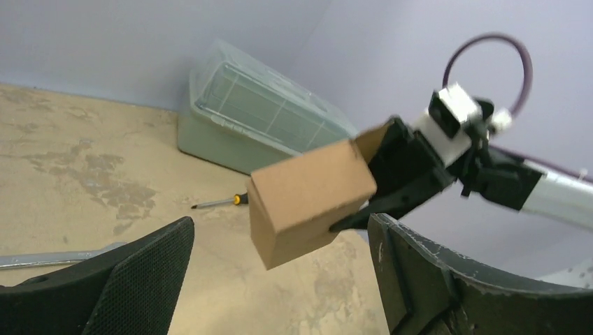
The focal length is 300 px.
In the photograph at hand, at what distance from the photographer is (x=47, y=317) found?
0.210 feet

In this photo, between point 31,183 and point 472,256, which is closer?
point 31,183

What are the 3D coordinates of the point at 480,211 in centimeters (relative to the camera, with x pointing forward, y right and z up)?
(70.5, 42.4, -9.7)

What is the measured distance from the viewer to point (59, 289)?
0.220 feet

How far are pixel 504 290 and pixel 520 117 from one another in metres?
0.75

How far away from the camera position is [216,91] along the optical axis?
1.838 ft

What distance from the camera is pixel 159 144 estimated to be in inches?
23.79

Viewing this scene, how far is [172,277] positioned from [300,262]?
47.6cm

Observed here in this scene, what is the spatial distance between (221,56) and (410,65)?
48.3cm

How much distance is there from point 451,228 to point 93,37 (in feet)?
2.87

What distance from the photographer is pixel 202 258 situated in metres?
0.45

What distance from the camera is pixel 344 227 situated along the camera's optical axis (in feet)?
0.99

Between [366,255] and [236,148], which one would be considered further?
[366,255]

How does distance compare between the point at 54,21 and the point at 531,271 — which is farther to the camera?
the point at 531,271

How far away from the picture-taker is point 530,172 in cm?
35.4

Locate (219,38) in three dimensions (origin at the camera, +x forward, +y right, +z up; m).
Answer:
(0.720, -0.196, 0.319)

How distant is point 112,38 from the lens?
56.6 centimetres

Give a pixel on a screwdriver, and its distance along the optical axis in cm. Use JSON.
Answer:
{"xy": [219, 202], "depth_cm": 56.7}
